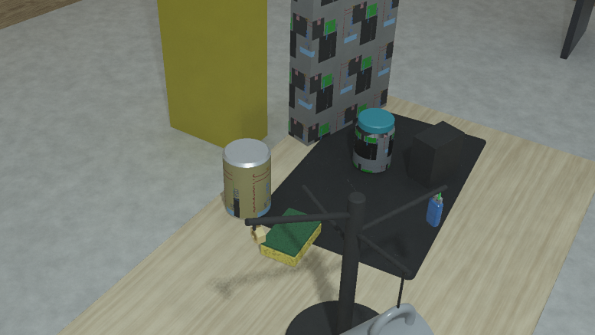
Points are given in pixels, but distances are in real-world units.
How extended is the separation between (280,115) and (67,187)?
96.5 cm

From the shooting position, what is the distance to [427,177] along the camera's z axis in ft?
3.665

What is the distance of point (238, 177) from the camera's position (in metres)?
1.001

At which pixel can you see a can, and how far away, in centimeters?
(246,178), 100.1 centimeters

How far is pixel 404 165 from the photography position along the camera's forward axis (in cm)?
118.0

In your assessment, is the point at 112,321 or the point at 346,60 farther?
the point at 346,60

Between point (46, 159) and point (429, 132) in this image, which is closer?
point (429, 132)

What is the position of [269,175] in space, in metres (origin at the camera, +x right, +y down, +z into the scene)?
(-0.043, 0.013, 1.032)

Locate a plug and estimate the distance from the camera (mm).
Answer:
(434, 211), 799 mm

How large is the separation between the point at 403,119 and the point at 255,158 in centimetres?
41.0

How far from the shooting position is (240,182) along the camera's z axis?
3.302 feet

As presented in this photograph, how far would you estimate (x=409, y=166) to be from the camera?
1.142 metres

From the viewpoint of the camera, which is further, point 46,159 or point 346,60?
point 46,159

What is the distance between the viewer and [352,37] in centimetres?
116.0

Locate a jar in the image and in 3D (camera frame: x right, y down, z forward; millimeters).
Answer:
(374,140), at (127, -44, 1110)

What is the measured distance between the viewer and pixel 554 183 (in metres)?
1.150

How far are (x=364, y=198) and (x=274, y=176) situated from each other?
0.455m

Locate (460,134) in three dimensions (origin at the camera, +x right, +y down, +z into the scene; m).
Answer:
(0.271, -0.055, 1.112)

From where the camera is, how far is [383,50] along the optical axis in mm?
1241

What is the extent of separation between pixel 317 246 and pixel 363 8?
1.381ft
